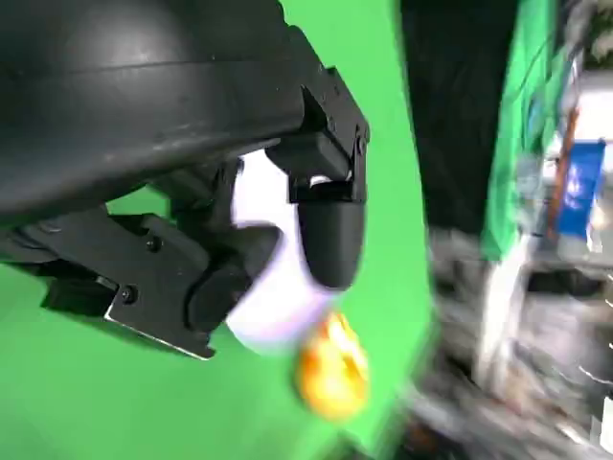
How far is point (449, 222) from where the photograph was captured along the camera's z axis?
1028 millimetres

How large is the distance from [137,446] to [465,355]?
3.071 meters

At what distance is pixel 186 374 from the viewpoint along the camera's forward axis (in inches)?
11.12

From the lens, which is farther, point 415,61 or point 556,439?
point 556,439

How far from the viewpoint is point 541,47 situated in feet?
2.631

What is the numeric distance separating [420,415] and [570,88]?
7.522 feet

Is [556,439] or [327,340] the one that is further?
[556,439]

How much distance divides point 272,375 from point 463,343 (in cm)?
293.0

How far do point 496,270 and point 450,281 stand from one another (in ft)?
6.223

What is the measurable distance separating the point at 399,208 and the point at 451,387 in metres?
2.592

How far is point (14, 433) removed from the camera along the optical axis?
0.194 metres

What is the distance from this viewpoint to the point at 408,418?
2.711 metres

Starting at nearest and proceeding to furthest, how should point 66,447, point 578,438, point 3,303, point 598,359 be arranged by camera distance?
1. point 3,303
2. point 66,447
3. point 578,438
4. point 598,359

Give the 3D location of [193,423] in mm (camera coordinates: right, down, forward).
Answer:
(-93, 152, 296)

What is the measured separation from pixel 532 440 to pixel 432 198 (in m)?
2.238

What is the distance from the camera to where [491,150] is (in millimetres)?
850

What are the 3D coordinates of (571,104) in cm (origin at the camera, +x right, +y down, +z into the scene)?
(98.0, -48.0, 140.8)

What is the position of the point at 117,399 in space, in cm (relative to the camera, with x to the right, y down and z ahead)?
(-12.4, 10.7, 23.8)

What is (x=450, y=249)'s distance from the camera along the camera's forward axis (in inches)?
42.44

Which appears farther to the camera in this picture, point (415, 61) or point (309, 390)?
point (415, 61)

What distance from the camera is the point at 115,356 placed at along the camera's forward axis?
0.233 meters

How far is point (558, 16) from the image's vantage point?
34.45 inches

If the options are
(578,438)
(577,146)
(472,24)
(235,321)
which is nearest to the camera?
(235,321)
